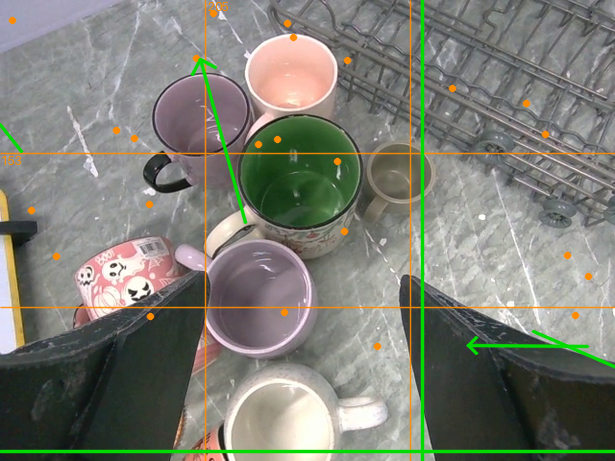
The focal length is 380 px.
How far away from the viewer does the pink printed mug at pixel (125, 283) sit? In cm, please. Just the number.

29.9

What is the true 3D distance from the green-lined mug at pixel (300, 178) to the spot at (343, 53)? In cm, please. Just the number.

19.2

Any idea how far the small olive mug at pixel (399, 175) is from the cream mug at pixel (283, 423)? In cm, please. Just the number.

27.4

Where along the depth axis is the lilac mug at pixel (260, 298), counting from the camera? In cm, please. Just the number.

38.0

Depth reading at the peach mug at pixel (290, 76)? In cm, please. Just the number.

39.3

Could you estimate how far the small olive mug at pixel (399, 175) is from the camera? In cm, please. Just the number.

40.5

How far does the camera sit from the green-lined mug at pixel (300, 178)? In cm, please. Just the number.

38.5

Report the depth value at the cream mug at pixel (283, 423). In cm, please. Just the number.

34.8

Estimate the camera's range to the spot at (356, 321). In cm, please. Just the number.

37.4

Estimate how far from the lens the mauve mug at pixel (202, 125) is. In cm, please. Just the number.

40.2

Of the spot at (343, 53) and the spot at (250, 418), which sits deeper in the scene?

spot at (343, 53)

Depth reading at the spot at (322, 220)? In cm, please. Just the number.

39.8

